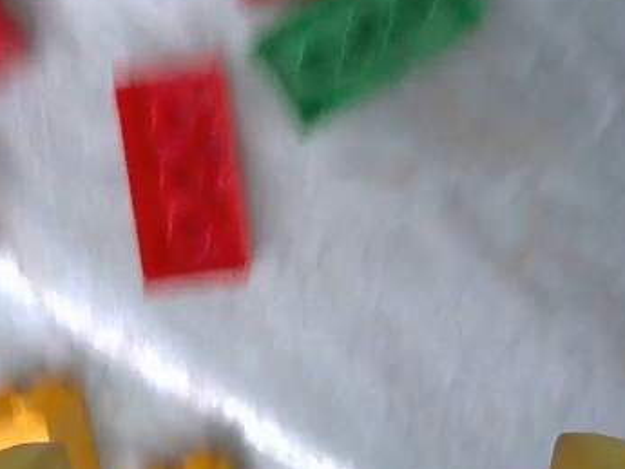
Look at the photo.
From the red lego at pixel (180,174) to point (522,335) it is 12.2 cm.
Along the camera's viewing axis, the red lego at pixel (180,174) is 20.7 cm out.
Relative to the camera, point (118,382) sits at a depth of 23.7 cm.
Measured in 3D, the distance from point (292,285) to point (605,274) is 10.1 cm.
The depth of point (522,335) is 23.3 cm.
